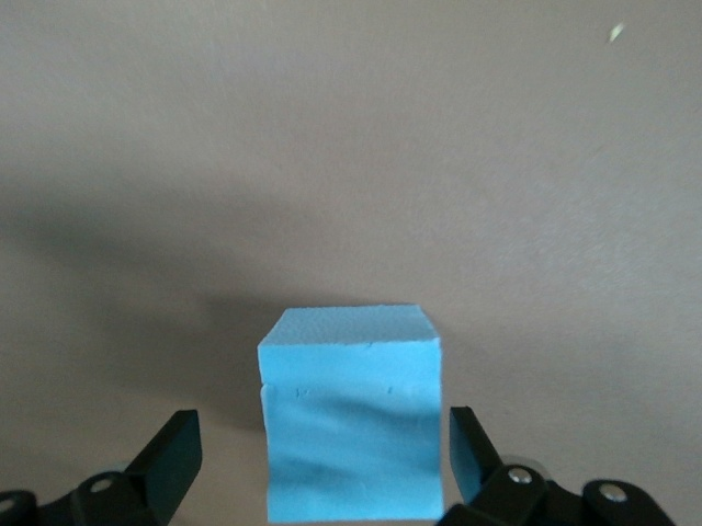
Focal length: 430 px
Input: Which way to the blue block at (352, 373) from the tool tip, left or right?
Output: right
Input: Which direction, up or down in its own view, must the hand go to point right at the blue block?
Output: up
